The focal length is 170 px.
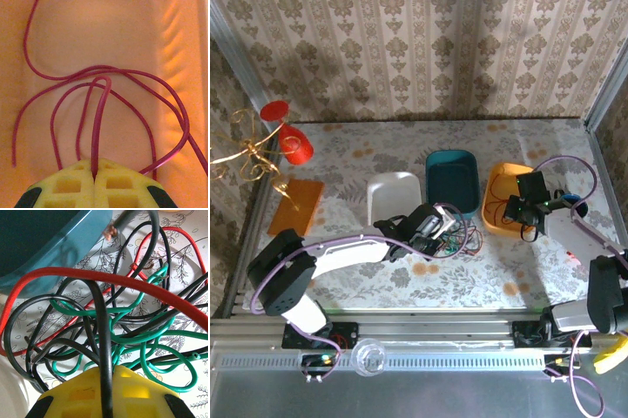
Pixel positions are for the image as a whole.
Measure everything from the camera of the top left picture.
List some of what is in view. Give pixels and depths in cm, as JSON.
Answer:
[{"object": "orange tray", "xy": [177, 52], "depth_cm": 13.8}]

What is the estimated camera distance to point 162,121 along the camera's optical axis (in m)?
0.155

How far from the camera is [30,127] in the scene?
0.564ft

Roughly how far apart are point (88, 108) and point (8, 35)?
0.333 feet

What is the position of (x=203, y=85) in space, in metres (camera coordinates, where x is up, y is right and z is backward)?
(0.011, 0.058, -0.101)

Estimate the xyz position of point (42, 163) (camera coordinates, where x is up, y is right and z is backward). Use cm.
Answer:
(-6.1, -6.3, -16.8)

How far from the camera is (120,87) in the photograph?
0.163 metres

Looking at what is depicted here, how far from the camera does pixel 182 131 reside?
0.138 metres

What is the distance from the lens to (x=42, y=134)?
0.170 m

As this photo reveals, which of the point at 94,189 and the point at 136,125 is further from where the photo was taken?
the point at 136,125

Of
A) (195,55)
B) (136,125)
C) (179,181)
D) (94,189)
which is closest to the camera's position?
(94,189)

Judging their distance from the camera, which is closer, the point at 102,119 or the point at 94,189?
the point at 94,189

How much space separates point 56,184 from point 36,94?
4.94 inches

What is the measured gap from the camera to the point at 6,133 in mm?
150

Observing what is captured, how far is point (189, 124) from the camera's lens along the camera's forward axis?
117mm

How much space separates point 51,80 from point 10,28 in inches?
2.42

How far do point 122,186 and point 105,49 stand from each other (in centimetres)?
13.1

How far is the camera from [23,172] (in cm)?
16.3
